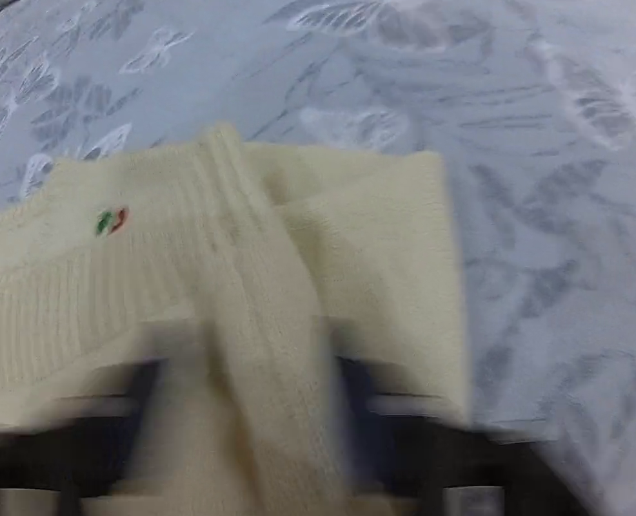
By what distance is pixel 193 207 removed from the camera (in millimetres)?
170

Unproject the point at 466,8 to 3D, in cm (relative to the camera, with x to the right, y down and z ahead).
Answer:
(10.8, -16.2, 21.8)

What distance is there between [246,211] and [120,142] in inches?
5.31

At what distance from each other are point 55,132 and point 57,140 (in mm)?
14

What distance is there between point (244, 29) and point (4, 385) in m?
0.279

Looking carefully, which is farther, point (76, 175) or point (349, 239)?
point (76, 175)

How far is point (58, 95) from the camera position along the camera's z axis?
291 millimetres

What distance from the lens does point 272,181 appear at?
6.89 inches

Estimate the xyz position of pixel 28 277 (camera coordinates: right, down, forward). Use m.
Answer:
(-0.155, 0.013, 0.175)

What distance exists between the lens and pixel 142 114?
238 millimetres

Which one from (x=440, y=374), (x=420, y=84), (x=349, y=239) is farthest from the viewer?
(x=420, y=84)

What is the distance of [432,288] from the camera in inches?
5.44

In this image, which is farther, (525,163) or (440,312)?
(525,163)

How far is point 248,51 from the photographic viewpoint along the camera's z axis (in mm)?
240

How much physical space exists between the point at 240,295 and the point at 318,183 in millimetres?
63

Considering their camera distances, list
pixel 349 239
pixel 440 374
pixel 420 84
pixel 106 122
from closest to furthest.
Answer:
pixel 440 374, pixel 349 239, pixel 420 84, pixel 106 122

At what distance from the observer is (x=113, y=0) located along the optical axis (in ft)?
1.202

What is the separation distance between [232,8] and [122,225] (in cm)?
21.6

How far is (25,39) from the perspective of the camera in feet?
1.358

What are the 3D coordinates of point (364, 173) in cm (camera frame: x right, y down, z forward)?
(2.1, -3.6, 17.2)

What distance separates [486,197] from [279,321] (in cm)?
10.3

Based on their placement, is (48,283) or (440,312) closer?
(440,312)

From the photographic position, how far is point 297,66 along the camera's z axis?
222 millimetres
